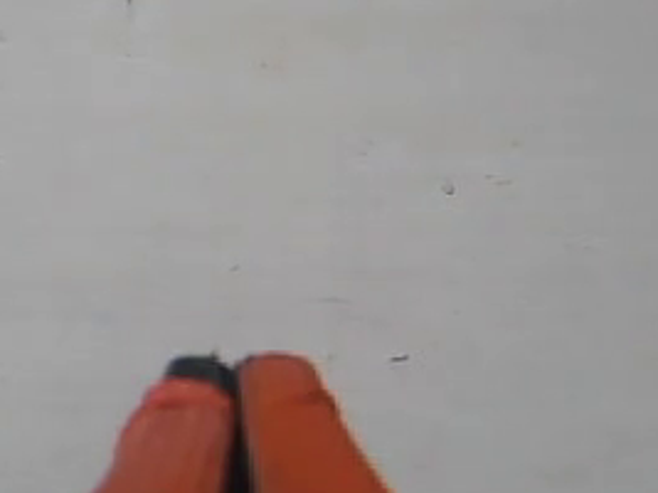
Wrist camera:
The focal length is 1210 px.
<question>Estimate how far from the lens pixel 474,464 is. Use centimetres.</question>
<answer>about 33 cm</answer>
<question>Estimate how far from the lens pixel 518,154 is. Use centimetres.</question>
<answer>about 43 cm</answer>
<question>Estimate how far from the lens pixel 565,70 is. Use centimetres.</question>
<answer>about 47 cm</answer>
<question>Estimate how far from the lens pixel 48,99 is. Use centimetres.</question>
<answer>about 46 cm</answer>
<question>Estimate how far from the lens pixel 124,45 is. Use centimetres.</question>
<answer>about 49 cm</answer>
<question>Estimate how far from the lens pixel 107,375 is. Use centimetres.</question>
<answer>about 36 cm</answer>
